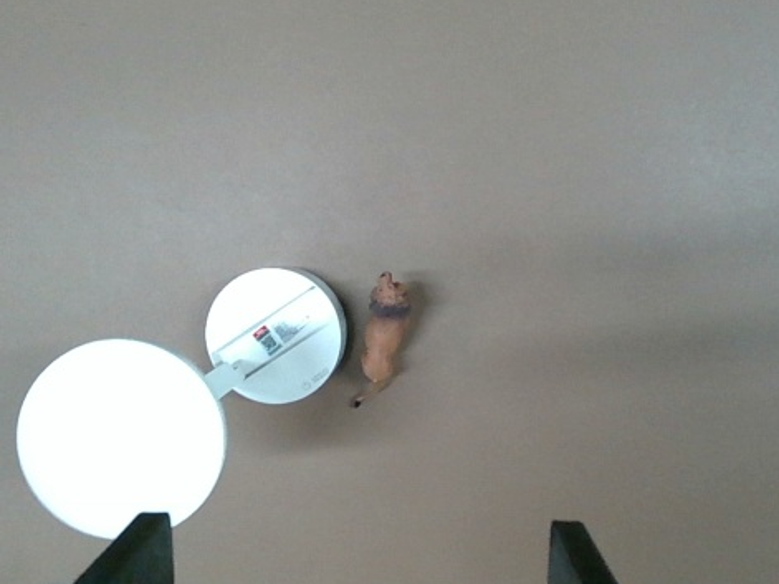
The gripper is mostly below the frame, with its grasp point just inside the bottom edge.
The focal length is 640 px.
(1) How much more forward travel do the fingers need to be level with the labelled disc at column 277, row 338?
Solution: about 0.395 m
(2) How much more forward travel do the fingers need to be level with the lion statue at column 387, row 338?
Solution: about 0.360 m
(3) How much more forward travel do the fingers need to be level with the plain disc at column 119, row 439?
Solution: about 0.200 m
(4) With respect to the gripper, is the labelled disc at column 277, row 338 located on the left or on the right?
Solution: left
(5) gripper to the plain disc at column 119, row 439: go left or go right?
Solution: left
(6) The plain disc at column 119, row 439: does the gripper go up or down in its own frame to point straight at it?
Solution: down
